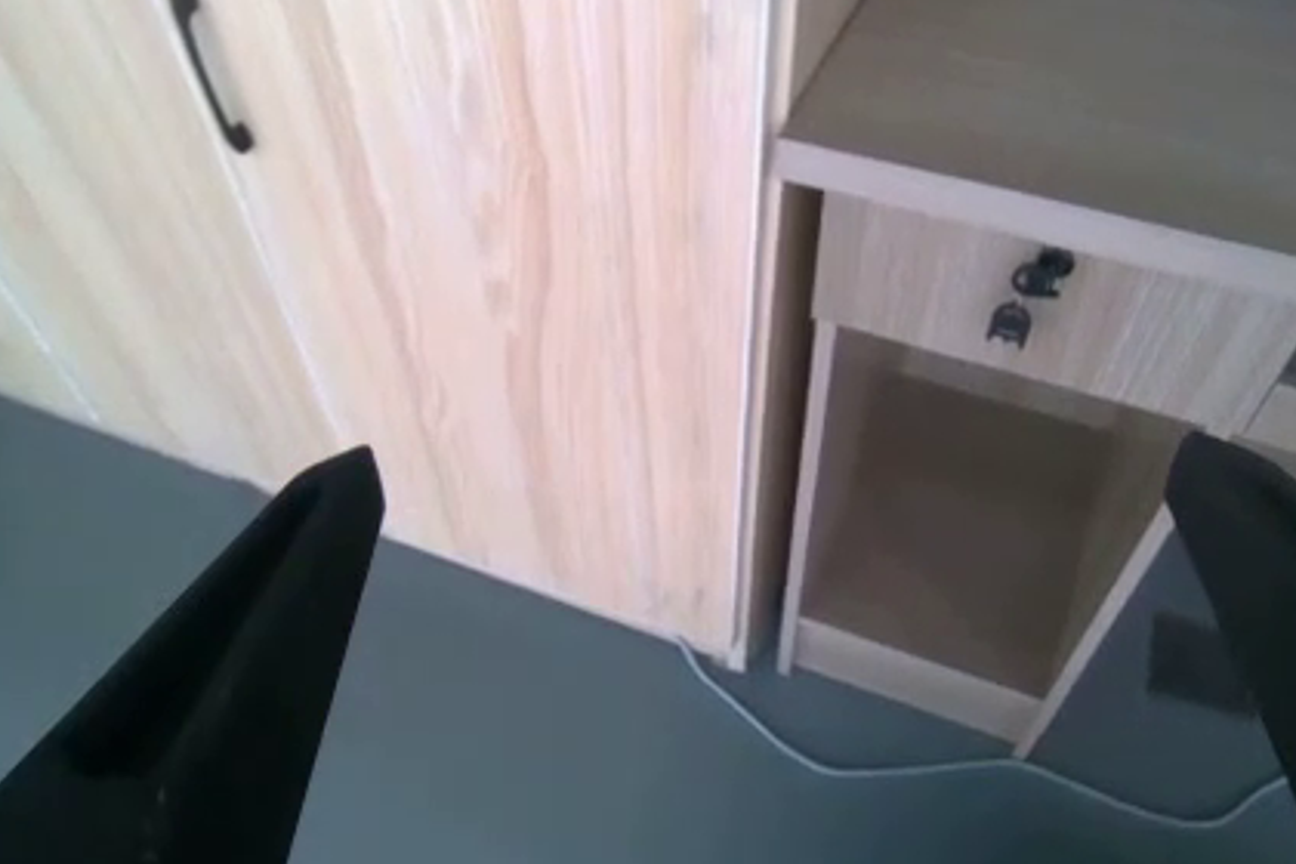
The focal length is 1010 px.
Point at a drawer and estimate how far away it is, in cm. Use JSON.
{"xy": [1164, 344], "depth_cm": 63.1}
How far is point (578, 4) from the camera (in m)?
0.586
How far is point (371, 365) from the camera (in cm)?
93.1
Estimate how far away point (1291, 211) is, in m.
0.569
